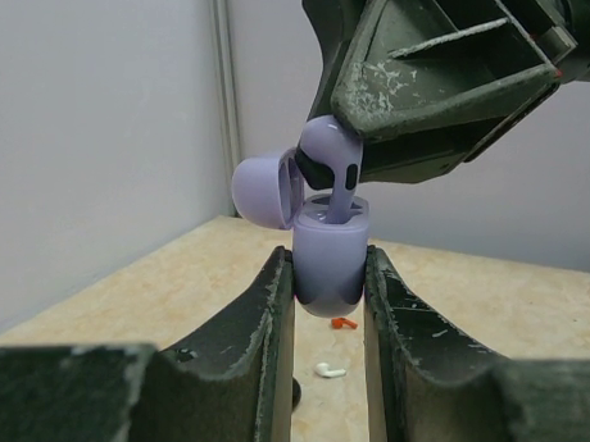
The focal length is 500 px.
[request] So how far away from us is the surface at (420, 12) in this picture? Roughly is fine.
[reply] The surface at (420, 12) sits about 16 centimeters away.
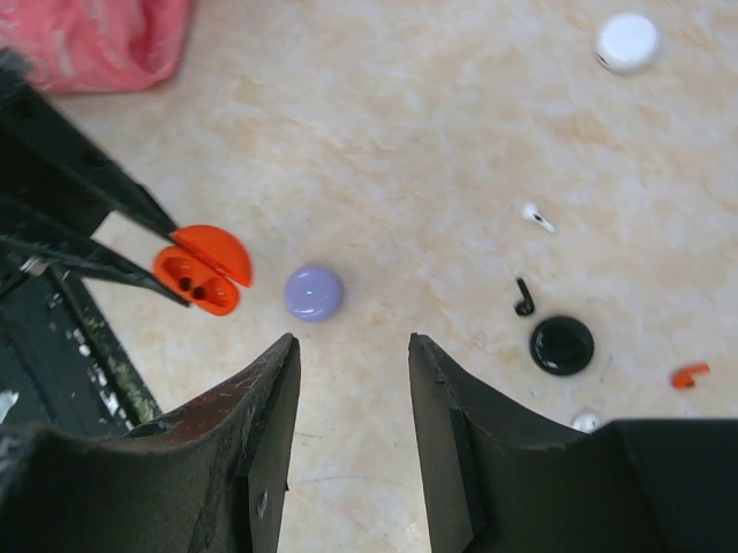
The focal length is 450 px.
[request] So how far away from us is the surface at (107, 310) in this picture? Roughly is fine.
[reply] The surface at (107, 310) sits about 43 centimeters away.
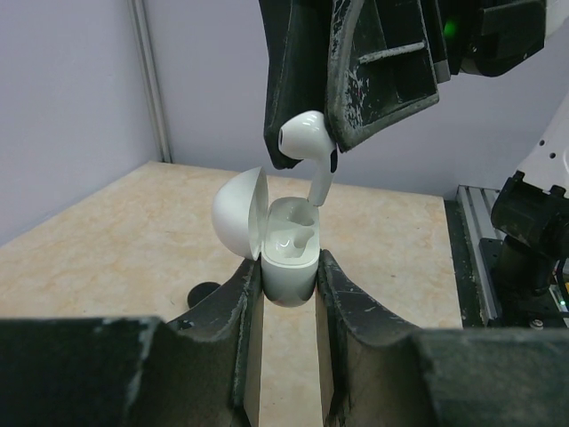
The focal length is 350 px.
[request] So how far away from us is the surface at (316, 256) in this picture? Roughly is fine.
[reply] The surface at (316, 256) sits about 12 centimeters away.
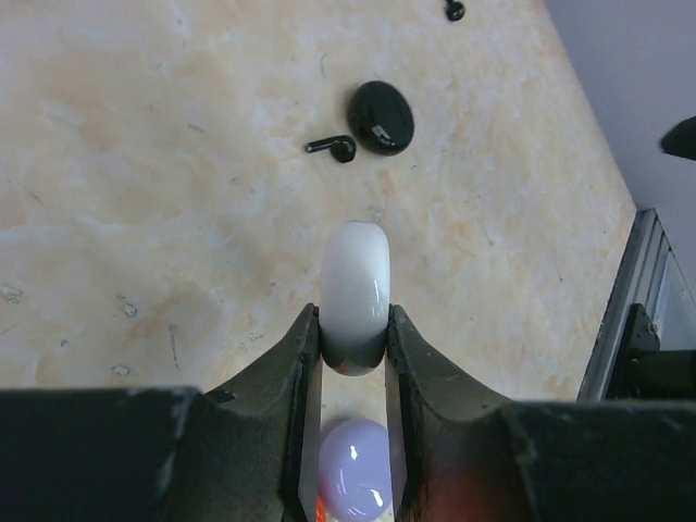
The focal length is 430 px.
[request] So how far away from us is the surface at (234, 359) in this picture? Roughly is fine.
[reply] The surface at (234, 359) sits about 20 centimeters away.
